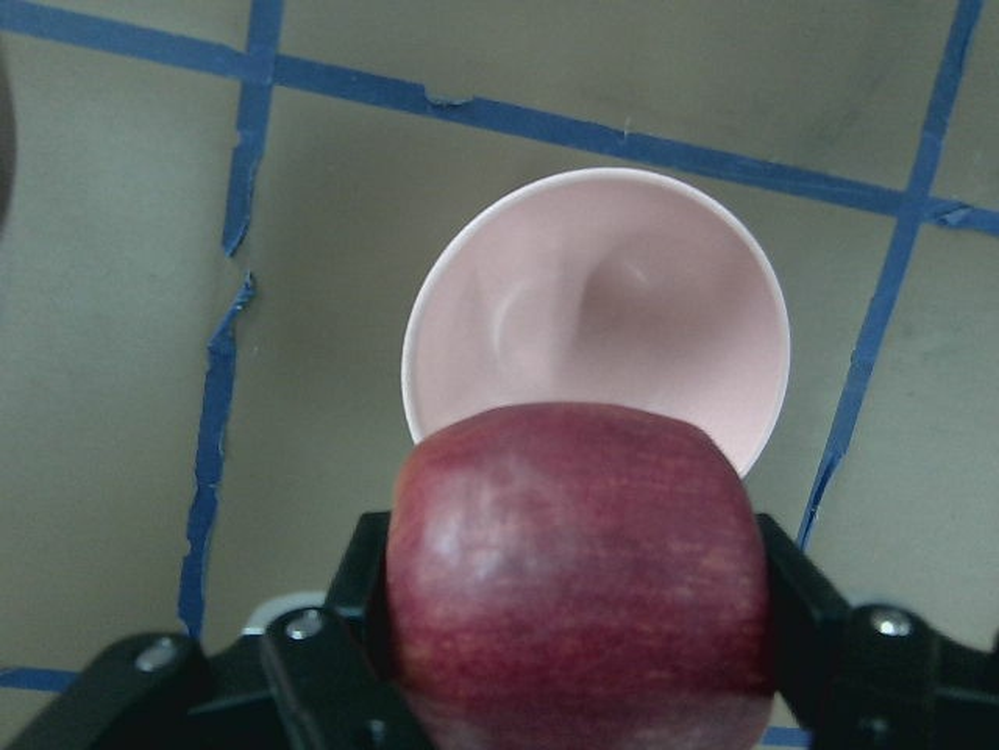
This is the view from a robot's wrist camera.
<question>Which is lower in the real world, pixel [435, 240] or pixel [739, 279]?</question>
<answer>pixel [435, 240]</answer>
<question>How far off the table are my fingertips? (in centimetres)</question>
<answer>12 centimeters</answer>
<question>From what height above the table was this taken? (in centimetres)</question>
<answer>26 centimeters</answer>
